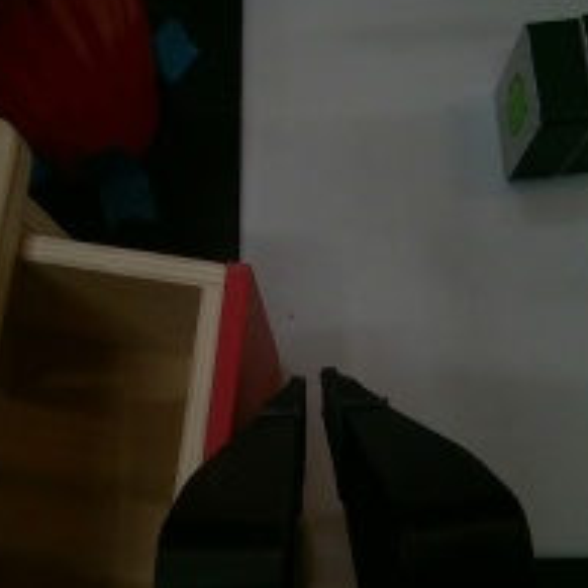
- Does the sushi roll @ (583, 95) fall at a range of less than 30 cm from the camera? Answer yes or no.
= yes
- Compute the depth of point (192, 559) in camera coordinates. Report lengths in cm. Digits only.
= 6.9
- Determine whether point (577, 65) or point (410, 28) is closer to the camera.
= point (577, 65)
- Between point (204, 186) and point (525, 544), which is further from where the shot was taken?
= point (204, 186)
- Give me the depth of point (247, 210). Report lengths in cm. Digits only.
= 20.4
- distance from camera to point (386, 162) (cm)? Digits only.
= 20.5
